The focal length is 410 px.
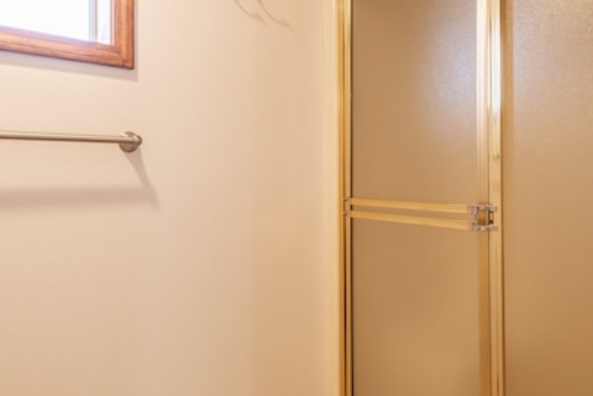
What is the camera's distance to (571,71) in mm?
1039

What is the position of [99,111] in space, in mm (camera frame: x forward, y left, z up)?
(1064, 541, 237)

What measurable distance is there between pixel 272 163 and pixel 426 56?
61 cm

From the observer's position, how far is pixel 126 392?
118 cm

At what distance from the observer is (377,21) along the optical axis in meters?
1.40

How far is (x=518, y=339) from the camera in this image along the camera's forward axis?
3.94 ft

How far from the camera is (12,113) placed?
0.93 metres

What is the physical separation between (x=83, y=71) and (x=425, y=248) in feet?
3.71

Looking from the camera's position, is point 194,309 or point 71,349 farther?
point 194,309

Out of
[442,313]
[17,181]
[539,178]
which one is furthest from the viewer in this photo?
[442,313]

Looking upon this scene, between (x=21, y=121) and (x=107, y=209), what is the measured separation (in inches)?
12.2

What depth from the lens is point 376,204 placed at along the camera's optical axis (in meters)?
1.46

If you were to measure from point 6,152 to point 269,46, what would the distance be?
890 mm

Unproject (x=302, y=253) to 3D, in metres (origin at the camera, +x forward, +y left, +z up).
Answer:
(1.58, -0.01, -0.20)

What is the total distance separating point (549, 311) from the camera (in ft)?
3.74

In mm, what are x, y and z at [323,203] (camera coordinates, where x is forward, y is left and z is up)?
(1645, -96, -13)

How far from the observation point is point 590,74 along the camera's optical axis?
1.01 metres

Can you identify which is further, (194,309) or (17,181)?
(194,309)

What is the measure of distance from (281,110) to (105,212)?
2.30 feet

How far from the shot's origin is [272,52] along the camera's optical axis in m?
1.43

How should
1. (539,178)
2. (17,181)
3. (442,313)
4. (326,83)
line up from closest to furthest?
(17,181), (539,178), (442,313), (326,83)

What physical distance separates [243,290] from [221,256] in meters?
0.15

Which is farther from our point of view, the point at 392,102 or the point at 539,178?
the point at 392,102
